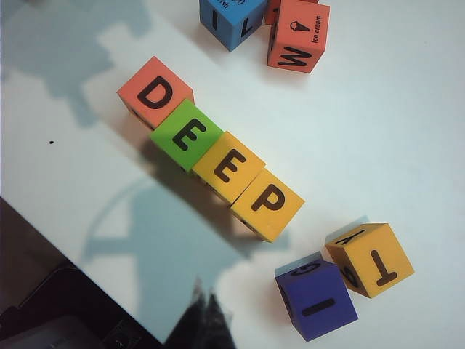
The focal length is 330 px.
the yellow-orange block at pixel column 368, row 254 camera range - 30.5 cm
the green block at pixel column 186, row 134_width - 4.8 cm
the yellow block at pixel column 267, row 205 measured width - 4.9 cm
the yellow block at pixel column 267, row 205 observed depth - 30.4 cm
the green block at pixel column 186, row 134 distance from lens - 30.8 cm
